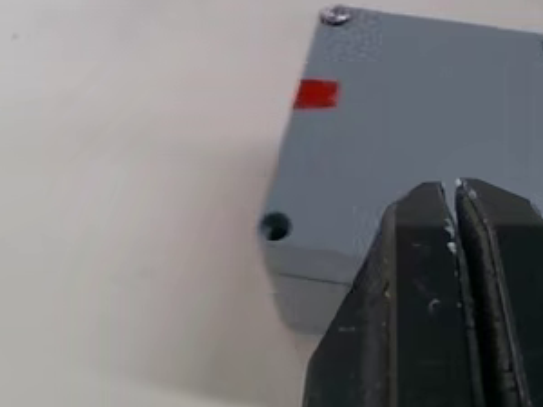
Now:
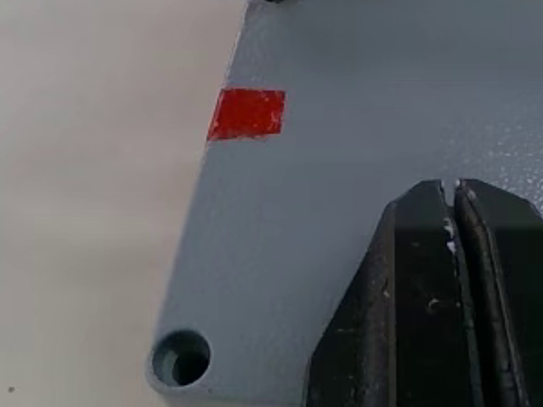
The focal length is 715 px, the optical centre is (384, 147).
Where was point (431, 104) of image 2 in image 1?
[431, 88]
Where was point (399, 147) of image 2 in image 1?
[410, 112]
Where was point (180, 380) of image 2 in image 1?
[272, 239]
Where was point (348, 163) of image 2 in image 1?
[379, 119]
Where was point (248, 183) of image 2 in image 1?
[320, 127]
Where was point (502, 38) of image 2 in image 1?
[478, 51]
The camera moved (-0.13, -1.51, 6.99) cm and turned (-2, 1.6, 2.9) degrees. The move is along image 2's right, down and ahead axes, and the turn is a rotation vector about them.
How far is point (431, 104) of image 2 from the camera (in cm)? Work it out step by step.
In image 1: (431, 88)
Lens distortion: small
Corrected for the turn = (431, 88) rotated by (2, -1.6, -2.9) degrees = (407, 61)
Shift in y = 61 - 104 = -43 px
Pixels from centre = 61 - 147 = -86 px
Depth = (focal length * move down - pixels from centre * move ahead) / shift = (715 * (-1.51) - (-86) * 6.99) / (-43) = (-1079.65 - (-601.14)) / (-43) = -478.51 / (-43) = 11.1 cm
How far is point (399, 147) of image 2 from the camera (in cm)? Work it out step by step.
In image 1: (410, 112)
Lens distortion: small
Corrected for the turn = (410, 112) rotated by (2, -1.6, -2.9) degrees = (388, 86)
Shift in y = 86 - 147 = -61 px
Pixels from centre = 86 - 147 = -61 px
Depth = (focal length * move down - pixels from centre * move ahead) / shift = (715 * (-1.51) - (-61) * 6.99) / (-61) = (-1079.65 - (-426.39)) / (-61) = -653.26 / (-61) = 10.7 cm
